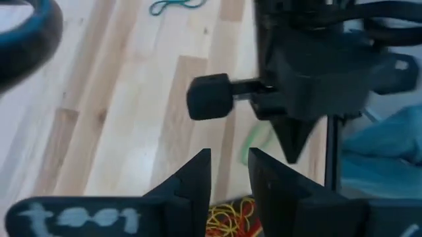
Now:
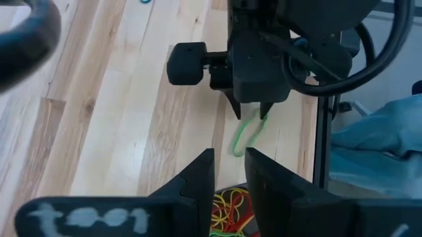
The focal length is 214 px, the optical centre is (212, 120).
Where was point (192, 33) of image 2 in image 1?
[201, 43]
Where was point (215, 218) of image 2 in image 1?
[225, 228]
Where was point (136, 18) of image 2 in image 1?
[146, 29]
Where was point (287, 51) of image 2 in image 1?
moved
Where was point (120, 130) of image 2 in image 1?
[131, 139]
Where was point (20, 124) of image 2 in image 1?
[36, 134]
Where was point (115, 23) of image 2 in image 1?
[126, 35]
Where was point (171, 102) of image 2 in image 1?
[181, 111]
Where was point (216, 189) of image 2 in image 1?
[225, 198]
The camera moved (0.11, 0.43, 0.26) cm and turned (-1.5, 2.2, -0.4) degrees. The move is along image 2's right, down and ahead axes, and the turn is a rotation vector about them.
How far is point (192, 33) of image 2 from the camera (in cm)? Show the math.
Match in image 1: (201, 43)
Lens distortion: small
Without the rotation = (201, 43) rotated by (1.5, -2.2, 0.4) degrees = (193, 36)
Disparity in y = 36 - 33 = 3 px, too small to triangulate
Depth by eye ≈ 33.5 cm
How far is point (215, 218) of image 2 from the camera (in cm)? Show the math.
Match in image 1: (225, 228)
Lens distortion: small
Without the rotation = (225, 228) rotated by (1.5, -2.2, 0.4) degrees = (216, 221)
Disparity in y = 221 - 218 = 3 px, too small to triangulate
Depth by eye ≈ 27.4 cm
